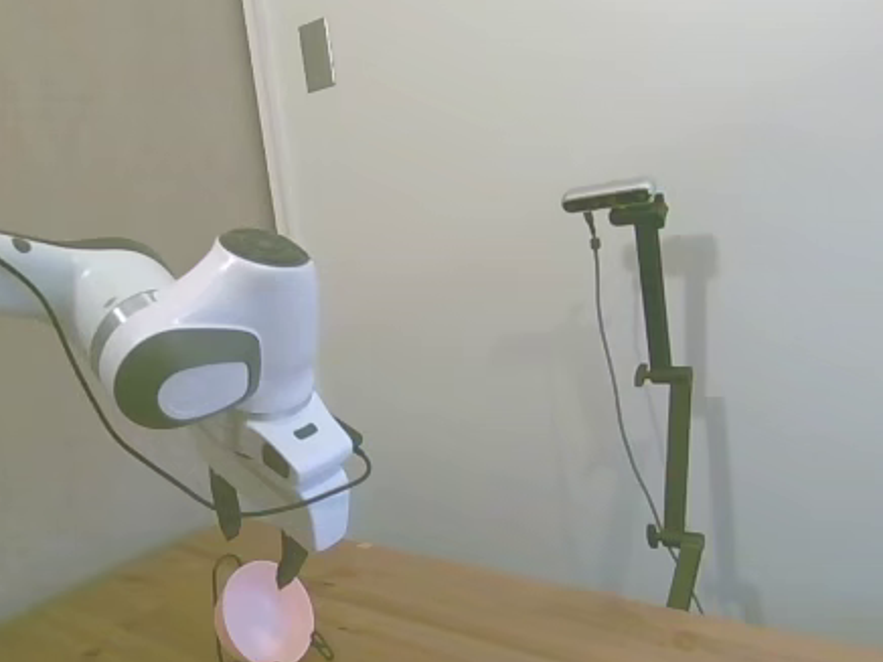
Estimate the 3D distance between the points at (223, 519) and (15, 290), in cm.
32.1
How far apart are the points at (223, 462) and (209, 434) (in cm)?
3.0
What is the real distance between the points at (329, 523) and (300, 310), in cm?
18.6
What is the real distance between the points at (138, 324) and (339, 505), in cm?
22.8
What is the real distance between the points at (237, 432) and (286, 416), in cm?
4.3
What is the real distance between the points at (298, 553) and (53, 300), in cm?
31.4
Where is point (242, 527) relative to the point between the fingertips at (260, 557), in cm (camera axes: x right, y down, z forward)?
-2.1, -2.9, 2.0
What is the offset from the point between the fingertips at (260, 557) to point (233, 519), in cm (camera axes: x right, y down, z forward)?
-2.7, -3.9, 0.2
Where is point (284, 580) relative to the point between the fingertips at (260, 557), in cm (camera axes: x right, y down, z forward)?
2.8, 1.5, -4.1
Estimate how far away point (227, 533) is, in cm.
82.0
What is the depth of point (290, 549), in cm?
73.7
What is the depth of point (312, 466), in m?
0.643
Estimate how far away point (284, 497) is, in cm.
69.3
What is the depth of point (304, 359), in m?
0.635
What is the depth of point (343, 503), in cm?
68.1
